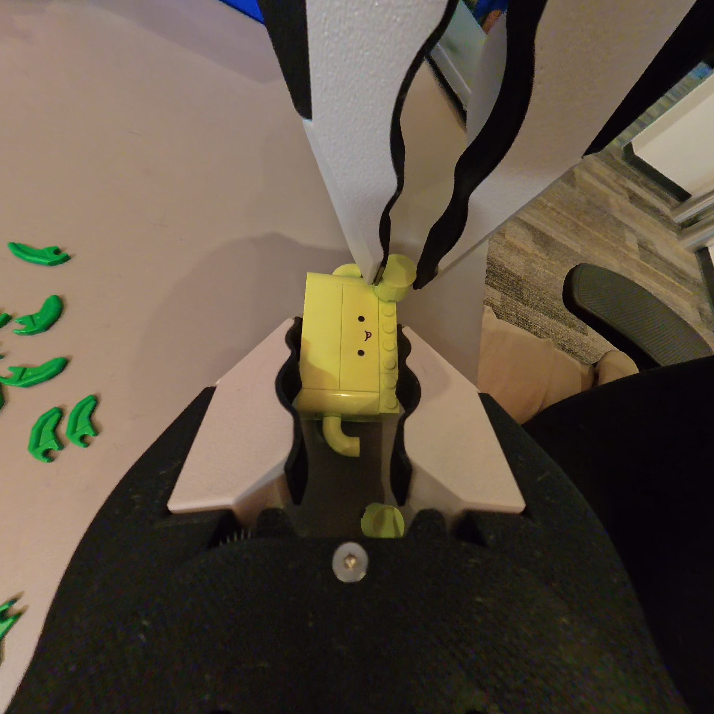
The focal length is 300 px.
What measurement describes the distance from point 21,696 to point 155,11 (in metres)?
0.316

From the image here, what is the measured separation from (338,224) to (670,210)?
3215 millimetres

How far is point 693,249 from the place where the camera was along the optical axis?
2106mm

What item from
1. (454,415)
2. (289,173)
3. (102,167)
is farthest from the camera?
(289,173)

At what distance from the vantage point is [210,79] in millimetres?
190

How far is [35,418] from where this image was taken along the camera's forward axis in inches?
4.36

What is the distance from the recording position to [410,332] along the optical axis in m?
0.124

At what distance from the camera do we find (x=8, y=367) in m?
0.112

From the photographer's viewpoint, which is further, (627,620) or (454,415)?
(454,415)

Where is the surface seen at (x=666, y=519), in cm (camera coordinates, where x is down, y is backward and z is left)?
(7.4, -13.9, -14.1)

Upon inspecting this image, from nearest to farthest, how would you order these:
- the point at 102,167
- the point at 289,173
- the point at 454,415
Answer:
1. the point at 454,415
2. the point at 102,167
3. the point at 289,173

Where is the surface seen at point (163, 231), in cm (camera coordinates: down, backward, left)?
(-6.3, -15.0, 9.7)

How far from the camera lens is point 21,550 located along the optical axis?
10.0cm

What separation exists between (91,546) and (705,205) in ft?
10.740

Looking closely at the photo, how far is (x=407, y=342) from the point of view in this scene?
4.74 inches

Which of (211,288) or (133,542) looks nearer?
(133,542)

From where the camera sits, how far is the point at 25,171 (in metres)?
0.135

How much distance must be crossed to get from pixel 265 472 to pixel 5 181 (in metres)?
0.179

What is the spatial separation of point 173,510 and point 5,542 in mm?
92

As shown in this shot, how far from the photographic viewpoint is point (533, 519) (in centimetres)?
6.1

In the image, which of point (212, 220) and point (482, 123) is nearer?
point (482, 123)

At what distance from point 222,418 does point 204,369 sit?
2.54 inches

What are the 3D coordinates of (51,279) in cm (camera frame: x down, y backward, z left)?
(-3.3, -12.6, 12.9)
